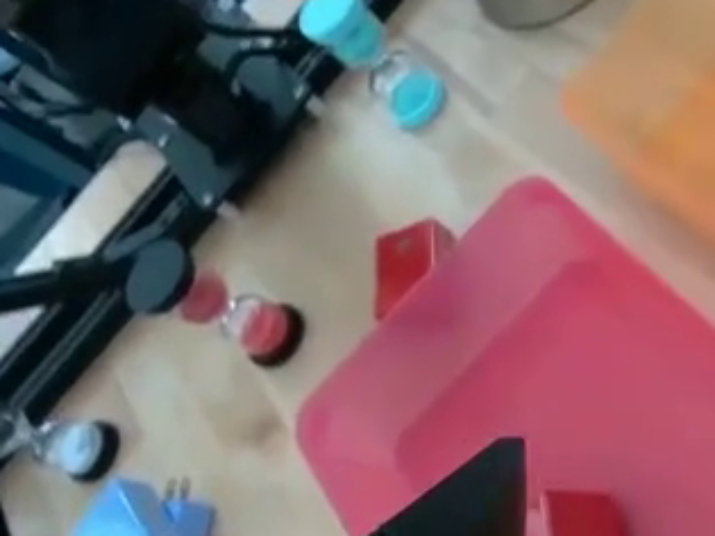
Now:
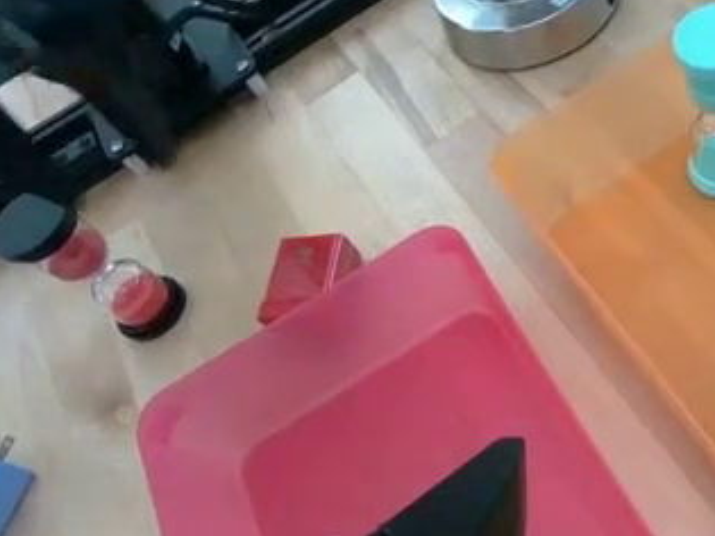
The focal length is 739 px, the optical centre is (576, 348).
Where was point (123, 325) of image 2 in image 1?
[256, 356]
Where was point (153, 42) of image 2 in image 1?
[216, 92]
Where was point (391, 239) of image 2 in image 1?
[479, 208]
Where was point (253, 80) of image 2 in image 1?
[311, 103]
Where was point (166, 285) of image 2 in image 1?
[284, 311]
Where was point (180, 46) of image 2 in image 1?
[240, 90]
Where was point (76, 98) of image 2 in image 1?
[162, 165]
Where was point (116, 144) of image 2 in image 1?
[207, 195]
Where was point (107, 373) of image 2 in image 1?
[253, 404]
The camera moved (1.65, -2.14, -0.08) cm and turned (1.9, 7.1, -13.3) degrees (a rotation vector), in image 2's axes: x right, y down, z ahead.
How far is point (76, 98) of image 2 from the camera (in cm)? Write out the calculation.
Match in image 1: (162, 165)
Lens distortion: too large to triangulate
Estimated depth: about 59.3 cm
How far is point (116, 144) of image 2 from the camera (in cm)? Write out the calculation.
Match in image 1: (207, 195)
Lens distortion: small
Without the rotation = (207, 195) rotated by (-1.9, -7.1, 13.3) degrees = (136, 114)
Shift in y = 114 - 144 = -30 px
Pixels from centre = 114 - 348 = -234 px
Depth = (focal length * move down - pixels from centre * move ahead) / shift = (739 * (-2.14) - (-234) * (-0.08)) / (-30) = (-1581.46 - 18.72) / (-30) = -1600.18 / (-30) = 53.3 cm
